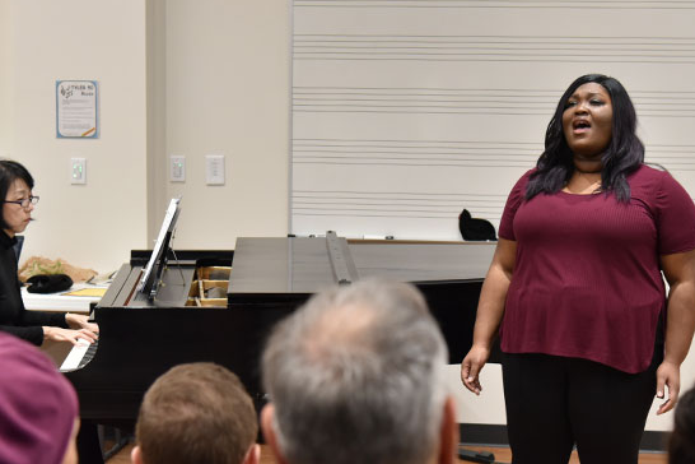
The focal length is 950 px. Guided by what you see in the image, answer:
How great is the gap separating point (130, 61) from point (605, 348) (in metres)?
2.85

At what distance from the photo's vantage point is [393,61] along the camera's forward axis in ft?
14.7

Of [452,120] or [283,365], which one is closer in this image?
[283,365]

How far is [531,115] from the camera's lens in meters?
4.44

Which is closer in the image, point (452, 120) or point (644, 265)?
point (644, 265)

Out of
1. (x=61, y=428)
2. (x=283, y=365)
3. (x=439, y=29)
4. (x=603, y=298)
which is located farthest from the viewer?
(x=439, y=29)

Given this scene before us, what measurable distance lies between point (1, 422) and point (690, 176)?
4021 mm

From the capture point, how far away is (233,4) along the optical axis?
455 cm

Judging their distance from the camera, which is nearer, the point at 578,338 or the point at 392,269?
the point at 578,338

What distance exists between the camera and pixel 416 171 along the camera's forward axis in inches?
177

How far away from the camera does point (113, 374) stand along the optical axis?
257 centimetres

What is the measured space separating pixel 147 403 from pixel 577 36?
3396 millimetres

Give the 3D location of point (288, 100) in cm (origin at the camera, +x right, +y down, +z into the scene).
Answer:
(-28, -63, 456)

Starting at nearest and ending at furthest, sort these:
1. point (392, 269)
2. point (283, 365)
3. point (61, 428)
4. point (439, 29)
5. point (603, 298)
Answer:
point (283, 365), point (61, 428), point (603, 298), point (392, 269), point (439, 29)

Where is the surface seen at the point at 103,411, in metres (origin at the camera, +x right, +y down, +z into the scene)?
(-0.66, 0.49, 2.57)

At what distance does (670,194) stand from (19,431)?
1874 mm

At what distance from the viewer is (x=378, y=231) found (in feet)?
14.9

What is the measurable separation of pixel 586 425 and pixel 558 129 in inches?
30.3

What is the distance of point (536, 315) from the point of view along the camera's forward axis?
2.38m

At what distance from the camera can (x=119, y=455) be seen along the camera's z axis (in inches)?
167

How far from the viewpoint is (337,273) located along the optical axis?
2946mm

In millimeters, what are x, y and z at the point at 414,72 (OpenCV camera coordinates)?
(315, -752, 4469)

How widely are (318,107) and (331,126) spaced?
109mm
